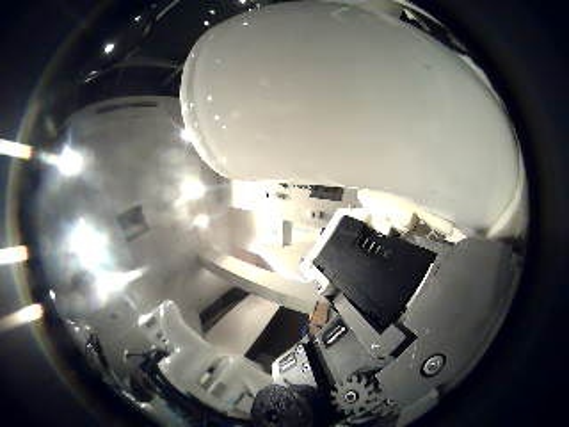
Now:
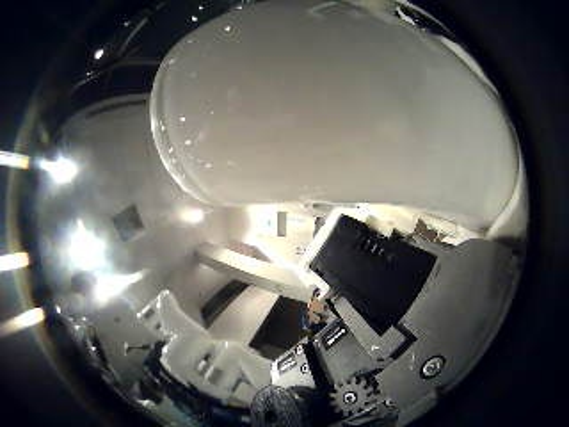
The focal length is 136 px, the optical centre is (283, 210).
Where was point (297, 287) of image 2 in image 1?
[299, 298]
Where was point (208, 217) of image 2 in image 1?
[213, 223]
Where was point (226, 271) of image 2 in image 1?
[227, 277]
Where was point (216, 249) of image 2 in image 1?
[218, 256]
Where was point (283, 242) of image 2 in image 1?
[287, 252]
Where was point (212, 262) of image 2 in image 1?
[214, 267]
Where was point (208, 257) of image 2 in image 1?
[211, 262]
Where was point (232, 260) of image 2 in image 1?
[234, 267]
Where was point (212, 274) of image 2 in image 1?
[213, 280]
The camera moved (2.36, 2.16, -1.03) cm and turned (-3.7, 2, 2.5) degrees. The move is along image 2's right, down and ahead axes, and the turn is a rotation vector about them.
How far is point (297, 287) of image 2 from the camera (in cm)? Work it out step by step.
In image 1: (299, 298)
Lens distortion: too large to triangulate
Depth by eye ≈ 246.7 cm
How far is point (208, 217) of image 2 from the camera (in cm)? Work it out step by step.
In image 1: (213, 223)
Lens distortion: too large to triangulate
Depth by eye ≈ 356.9 cm
